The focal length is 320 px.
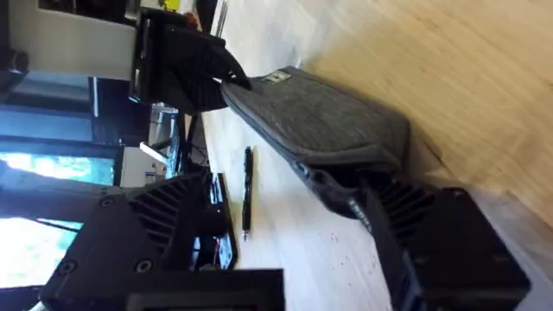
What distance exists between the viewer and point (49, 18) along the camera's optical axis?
0.287m

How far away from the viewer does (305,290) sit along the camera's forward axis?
330 mm

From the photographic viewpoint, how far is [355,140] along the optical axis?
0.639ft

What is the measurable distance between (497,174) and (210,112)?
2.407 ft

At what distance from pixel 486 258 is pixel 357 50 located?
221mm

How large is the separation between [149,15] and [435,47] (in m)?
0.273

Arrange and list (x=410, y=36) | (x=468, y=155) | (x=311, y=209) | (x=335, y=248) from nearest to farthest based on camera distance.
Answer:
(x=468, y=155) < (x=410, y=36) < (x=335, y=248) < (x=311, y=209)

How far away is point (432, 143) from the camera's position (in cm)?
20.6

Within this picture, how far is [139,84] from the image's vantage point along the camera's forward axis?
0.345 m

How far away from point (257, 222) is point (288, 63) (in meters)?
0.233

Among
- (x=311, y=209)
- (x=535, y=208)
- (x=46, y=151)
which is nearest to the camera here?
(x=535, y=208)

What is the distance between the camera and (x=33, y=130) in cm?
308.7

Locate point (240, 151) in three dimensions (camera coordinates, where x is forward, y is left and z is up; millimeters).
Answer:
(570, 71, -1)

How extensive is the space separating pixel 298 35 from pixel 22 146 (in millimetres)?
3698

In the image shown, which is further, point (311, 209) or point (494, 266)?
point (311, 209)

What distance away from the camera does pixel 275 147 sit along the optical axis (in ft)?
0.740

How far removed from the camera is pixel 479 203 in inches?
6.94

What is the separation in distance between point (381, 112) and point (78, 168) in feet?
12.292

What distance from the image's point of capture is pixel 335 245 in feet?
0.952

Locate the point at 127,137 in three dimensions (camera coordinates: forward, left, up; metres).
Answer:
(2.356, 1.139, 0.100)

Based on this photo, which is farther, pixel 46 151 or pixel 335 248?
pixel 46 151

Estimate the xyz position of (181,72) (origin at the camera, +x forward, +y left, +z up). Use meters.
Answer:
(0.346, 0.108, 0.086)

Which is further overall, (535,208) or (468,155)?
(468,155)
